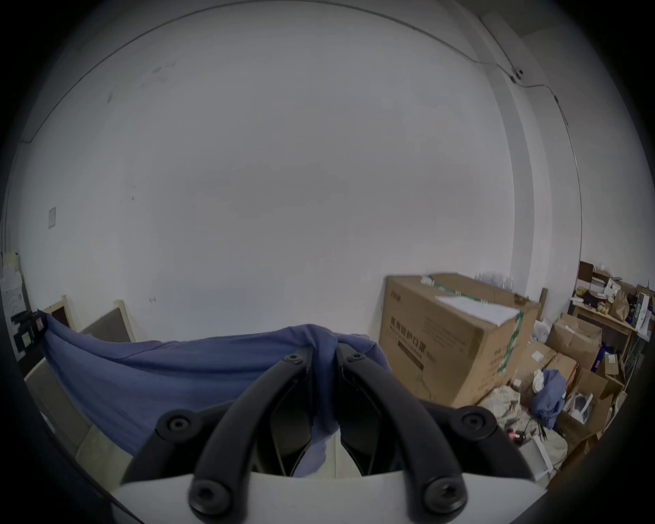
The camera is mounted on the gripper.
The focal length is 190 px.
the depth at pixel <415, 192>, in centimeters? 90.6
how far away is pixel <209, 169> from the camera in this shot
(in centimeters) 69.9
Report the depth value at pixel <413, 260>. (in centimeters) 100.4
